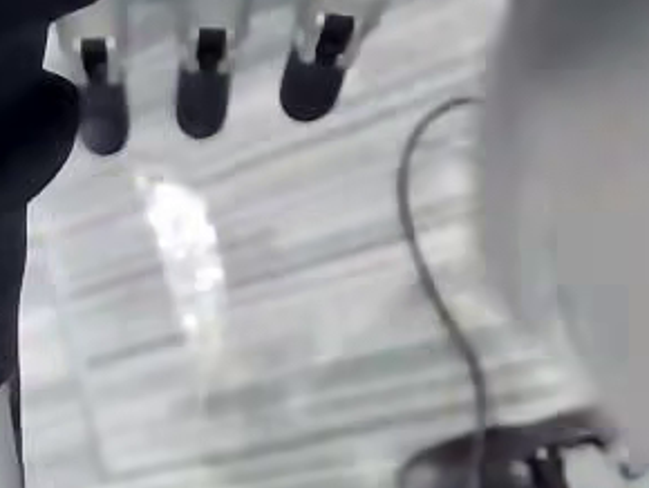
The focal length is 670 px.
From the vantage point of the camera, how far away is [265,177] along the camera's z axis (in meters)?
0.633

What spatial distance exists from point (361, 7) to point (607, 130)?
0.229 ft

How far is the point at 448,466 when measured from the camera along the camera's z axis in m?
0.627

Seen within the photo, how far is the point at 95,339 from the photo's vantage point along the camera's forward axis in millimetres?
670

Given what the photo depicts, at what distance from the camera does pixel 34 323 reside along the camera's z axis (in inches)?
26.68

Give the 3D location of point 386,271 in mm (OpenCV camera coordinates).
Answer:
(51, 24, 624)

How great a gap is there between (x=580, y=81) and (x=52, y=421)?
2.234 feet

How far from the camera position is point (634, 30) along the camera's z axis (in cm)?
11.4

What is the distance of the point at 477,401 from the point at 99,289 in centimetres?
36.4

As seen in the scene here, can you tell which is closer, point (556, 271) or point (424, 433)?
point (556, 271)

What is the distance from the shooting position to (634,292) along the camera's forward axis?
0.131 m

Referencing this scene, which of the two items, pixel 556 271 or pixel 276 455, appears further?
pixel 276 455

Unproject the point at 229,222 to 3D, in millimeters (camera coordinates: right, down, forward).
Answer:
(-90, -20, 640)

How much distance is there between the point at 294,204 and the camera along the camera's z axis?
631 mm

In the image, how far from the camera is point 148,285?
65.8cm

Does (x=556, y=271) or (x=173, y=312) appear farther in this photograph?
(x=173, y=312)

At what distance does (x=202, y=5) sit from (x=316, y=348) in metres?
0.495

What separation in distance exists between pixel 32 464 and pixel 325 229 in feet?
1.320

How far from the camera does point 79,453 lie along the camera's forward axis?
0.682 m

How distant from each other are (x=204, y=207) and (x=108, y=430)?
9.91 inches

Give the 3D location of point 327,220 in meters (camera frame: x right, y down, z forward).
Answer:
(0.002, -0.022, 0.628)
